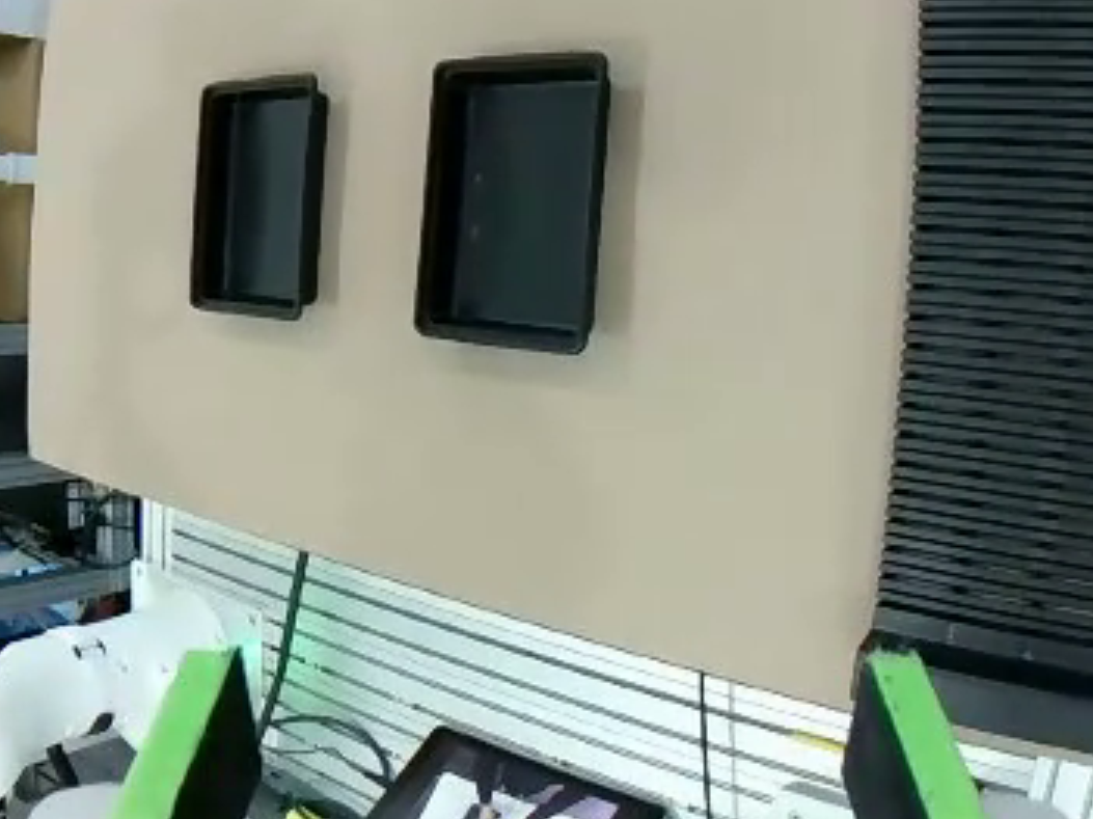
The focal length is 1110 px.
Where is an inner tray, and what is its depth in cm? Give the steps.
Position in the image: (518, 123)
Edges: (501, 348), (524, 56)
Size in pixels = sqrt((524 - 501)^2 + (348 - 56)^2) = 293 px
Real size ≈ 19.1 cm
Depth = focal length * real size / size in pixels = 1110 * 19.1 / 293 = 72.4 cm
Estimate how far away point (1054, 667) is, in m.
0.53
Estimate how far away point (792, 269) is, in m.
0.64
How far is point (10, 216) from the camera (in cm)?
207.9
